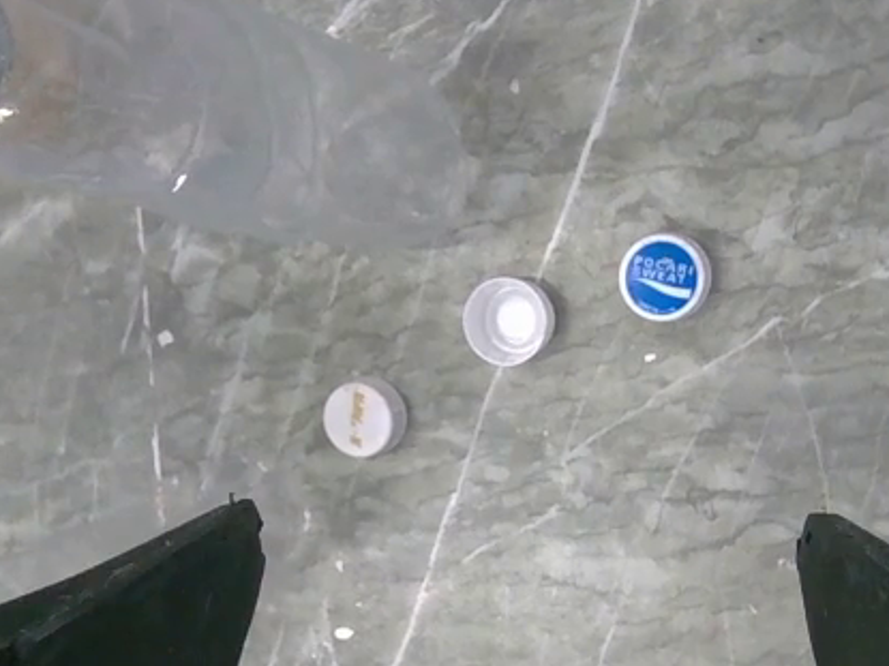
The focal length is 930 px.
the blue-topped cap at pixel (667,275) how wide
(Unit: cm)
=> Approximately 3.0 centimeters
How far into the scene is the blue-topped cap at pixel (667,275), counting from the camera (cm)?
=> Approximately 31.2 centimeters
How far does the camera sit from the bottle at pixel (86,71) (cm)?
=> Approximately 17.9 centimeters
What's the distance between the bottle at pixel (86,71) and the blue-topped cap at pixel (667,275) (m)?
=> Approximately 0.185 meters
